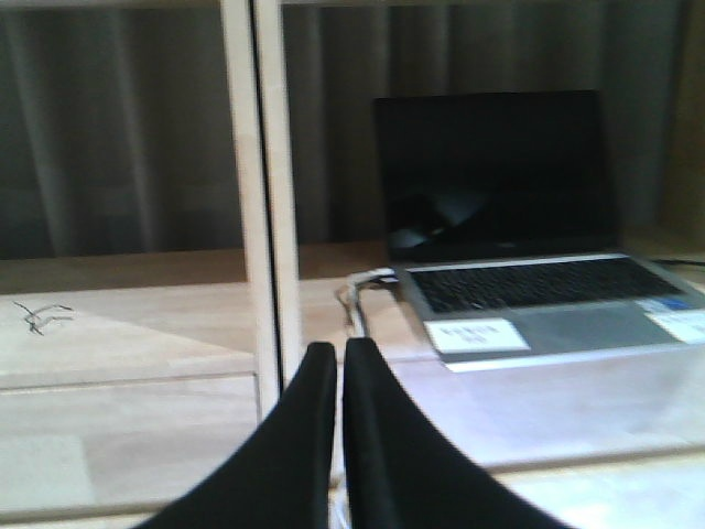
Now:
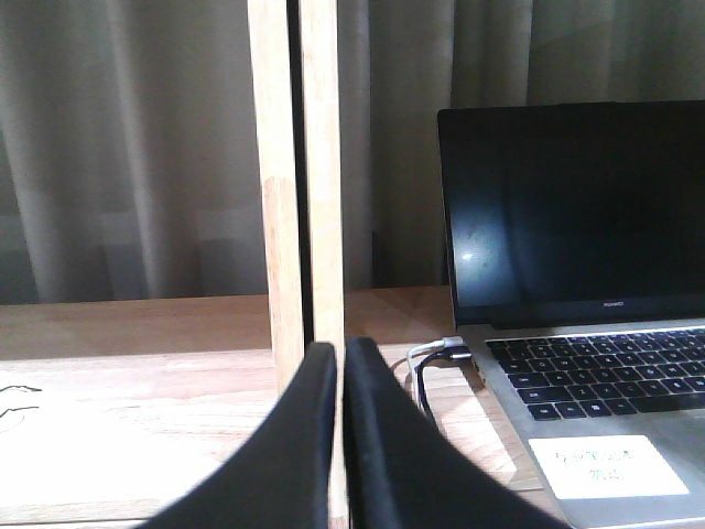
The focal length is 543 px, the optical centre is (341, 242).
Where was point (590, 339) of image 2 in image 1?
[485, 269]
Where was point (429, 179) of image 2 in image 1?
[373, 155]
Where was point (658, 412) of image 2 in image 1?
[519, 307]
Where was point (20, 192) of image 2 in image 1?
[38, 166]
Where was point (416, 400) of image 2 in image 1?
[353, 307]
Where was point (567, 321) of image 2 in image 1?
[471, 257]
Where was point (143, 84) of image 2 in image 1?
[140, 77]
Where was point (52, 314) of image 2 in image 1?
[67, 265]
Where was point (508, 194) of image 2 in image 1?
[428, 163]
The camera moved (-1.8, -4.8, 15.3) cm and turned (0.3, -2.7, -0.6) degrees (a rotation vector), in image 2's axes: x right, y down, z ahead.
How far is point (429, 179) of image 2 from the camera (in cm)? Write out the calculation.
Same point in image 1: (373, 155)
Lens distortion: small
With the camera's turn undone = (373, 155) rotated by (-0.3, 2.7, 0.6) degrees = (400, 158)
Parallax in x = 400 - 429 = -29 px
Pixels from centre = 400 - 341 = 59 px
Depth = (focal length * move right - pixels from centre * move ahead) / parallax = (543 * (-1.8) - 59 * 15.3) / (-29) = (-977.4 - 902.7) / (-29) = -1880.1 / (-29) = 64.8 cm
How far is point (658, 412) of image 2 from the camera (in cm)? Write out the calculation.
Same point in image 1: (519, 307)
Lens distortion: small
With the camera's turn undone = (519, 307) rotated by (-0.3, 2.7, 0.6) degrees = (547, 313)
Parallax in x = 547 - 658 = -111 px
Pixels from centre = 547 - 341 = 206 px
Depth = (focal length * move right - pixels from centre * move ahead) / parallax = (543 * (-1.8) - 206 * 15.3) / (-111) = (-977.4 - 3151.8) / (-111) = -4129.2 / (-111) = 37.2 cm
